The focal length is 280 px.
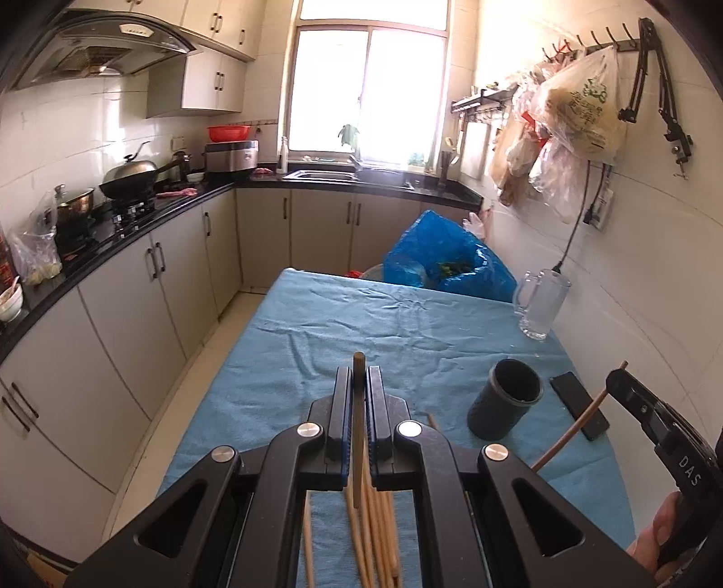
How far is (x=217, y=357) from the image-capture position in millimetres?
1328

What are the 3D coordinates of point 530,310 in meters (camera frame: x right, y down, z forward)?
(0.398, 0.019, 0.556)

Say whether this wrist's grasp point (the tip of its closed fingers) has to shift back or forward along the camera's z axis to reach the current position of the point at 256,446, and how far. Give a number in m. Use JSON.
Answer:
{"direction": "forward", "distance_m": 0.169}

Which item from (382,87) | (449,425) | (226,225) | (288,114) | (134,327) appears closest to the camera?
(449,425)

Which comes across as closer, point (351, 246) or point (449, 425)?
point (449, 425)

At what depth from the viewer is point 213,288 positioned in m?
1.418

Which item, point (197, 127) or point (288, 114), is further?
point (288, 114)

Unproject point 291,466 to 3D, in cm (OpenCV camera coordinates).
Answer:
(-1.8, 4.3, 6.3)

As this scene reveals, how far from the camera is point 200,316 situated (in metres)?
1.302

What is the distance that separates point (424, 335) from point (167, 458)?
1.101m

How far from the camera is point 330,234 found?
157.4 cm

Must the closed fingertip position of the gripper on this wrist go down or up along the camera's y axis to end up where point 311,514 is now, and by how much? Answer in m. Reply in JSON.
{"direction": "down", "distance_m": 0.199}

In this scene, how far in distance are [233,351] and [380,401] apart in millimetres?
404

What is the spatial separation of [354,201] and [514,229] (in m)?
0.851

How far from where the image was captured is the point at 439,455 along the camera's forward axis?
0.065 meters

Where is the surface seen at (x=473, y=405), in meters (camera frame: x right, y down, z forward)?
(0.169, 0.152, 0.366)

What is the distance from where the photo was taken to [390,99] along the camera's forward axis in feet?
5.325

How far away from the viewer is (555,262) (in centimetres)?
73.2

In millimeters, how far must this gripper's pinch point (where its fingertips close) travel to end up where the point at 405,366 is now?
342

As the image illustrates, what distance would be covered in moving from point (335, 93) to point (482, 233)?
1501 mm

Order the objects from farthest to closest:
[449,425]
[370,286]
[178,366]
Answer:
[178,366] → [370,286] → [449,425]

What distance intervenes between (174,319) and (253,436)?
3.358ft

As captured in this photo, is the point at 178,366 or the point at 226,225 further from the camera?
the point at 226,225

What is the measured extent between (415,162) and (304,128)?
35.10 inches

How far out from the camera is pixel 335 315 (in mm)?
549

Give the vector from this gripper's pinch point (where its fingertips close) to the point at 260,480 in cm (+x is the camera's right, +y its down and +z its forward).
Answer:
(-2.5, 1.0, -7.4)

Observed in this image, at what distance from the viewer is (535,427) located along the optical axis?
354 mm
